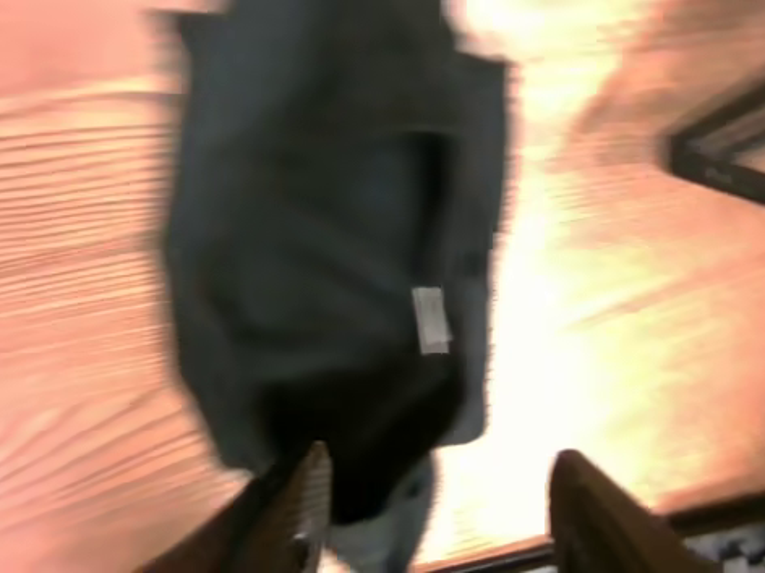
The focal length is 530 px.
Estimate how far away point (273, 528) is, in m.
0.067
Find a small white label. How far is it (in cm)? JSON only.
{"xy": [431, 319], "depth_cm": 28.7}
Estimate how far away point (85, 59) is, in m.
0.235
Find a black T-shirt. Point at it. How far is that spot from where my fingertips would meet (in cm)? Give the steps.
Where the fingertips would meet: at (437, 468), depth ≈ 9.5 cm
Black T-shirt: at (328, 233), depth ≈ 26.5 cm
Forward = object depth - fingertip depth = 26.5 - 9.5 = 17.0 cm
Right of the fingertips ≈ -5.7 cm
Down from the fingertips ≈ -5.8 cm
Total distance = √(forward² + right² + down²) = √(17.0² + (-5.7)² + (-5.8)²) = 18.8 cm
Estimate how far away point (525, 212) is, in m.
0.292
